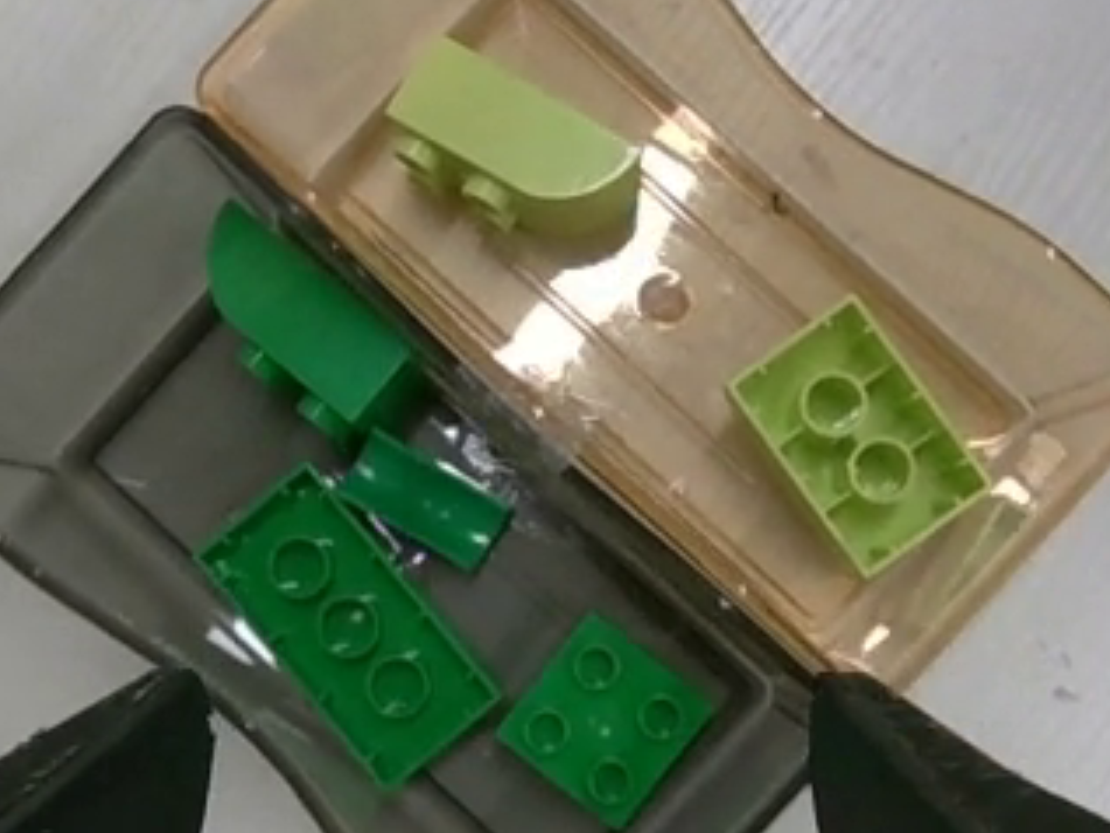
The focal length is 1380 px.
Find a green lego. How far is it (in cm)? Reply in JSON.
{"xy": [344, 621], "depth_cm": 28.7}
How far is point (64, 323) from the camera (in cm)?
25.5
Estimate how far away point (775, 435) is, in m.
0.277
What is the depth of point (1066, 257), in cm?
29.2
